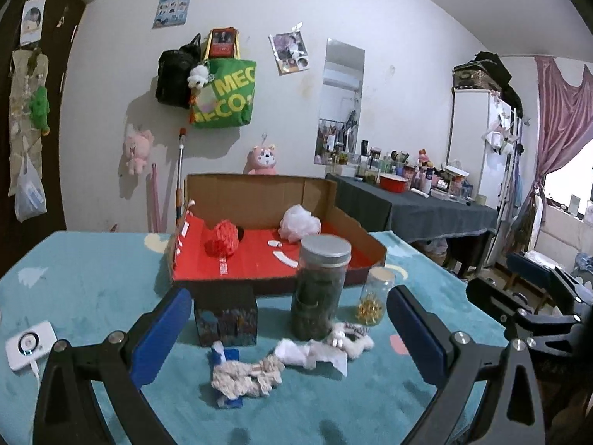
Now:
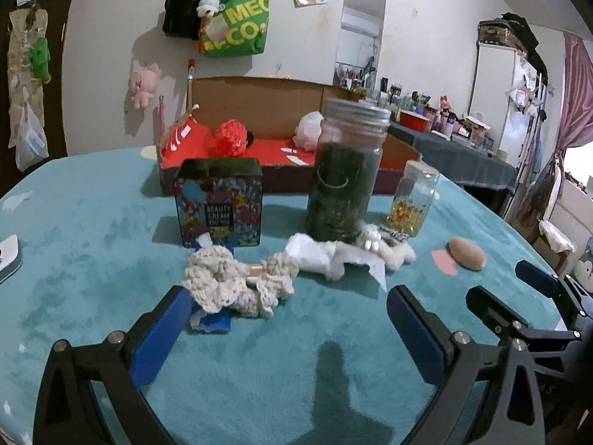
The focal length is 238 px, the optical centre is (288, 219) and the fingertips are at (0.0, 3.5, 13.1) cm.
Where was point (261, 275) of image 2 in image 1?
[260, 372]
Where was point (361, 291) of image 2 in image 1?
[328, 376]
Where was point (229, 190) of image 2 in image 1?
[234, 316]
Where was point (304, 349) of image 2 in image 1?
[290, 415]
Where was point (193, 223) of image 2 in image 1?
[208, 333]
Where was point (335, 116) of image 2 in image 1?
[307, 261]
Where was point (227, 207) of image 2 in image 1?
[232, 324]
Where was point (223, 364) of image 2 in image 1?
[240, 426]
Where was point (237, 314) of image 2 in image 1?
[246, 396]
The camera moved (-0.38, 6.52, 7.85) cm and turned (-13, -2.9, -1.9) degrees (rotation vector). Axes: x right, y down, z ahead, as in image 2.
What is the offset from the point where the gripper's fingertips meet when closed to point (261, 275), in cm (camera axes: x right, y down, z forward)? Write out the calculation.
In image 1: (260, 372)
Lens distortion: too large to triangulate
Depth by eye ~ 14.7 cm
Right of the camera = (x - centre x) * depth / focal length = (261 - 288) * 14.7 / 238 = -1.7 cm
Down from the camera = (y - centre y) * depth / focal length = (275 - 219) * 14.7 / 238 = 3.5 cm
Offset = (right, down, depth) - fingertips = (-1.7, 3.5, 14.7) - (0.0, 3.5, 13.1) = (-1.7, 0.0, 1.6) cm
Between the fingers? no
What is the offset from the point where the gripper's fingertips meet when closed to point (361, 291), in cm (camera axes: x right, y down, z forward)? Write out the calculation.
In image 1: (328, 376)
Lens distortion: too large to triangulate
Depth by eye ~ 17.0 cm
Right of the camera ~ 5.6 cm
Down from the camera ~ 5.5 cm
Offset = (right, down, depth) - fingertips = (5.6, 5.5, 17.0) - (0.0, 3.5, 13.1) = (5.6, 2.0, 3.9) cm
Between the fingers? no
